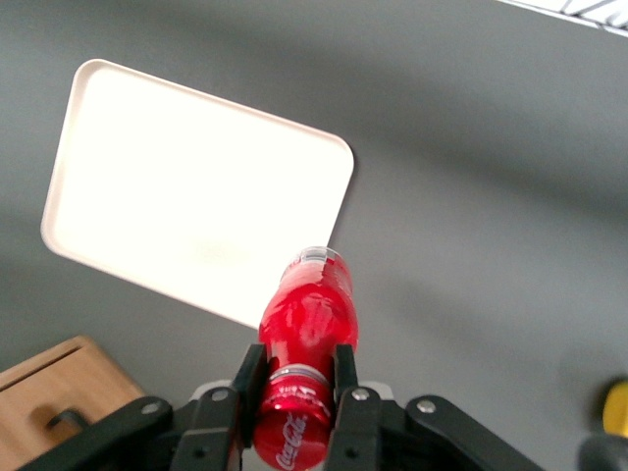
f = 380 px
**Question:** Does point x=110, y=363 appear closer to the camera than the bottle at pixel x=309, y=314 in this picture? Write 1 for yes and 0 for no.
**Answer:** 0

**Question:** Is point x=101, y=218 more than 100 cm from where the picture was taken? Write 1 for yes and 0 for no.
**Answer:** 0

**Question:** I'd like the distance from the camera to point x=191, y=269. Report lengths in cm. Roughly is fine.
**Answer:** 50 cm.

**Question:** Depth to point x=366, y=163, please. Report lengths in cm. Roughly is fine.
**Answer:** 46 cm.

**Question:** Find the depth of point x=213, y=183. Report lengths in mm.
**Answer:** 480 mm.

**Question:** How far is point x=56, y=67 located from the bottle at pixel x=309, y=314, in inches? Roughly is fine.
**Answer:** 21 in.

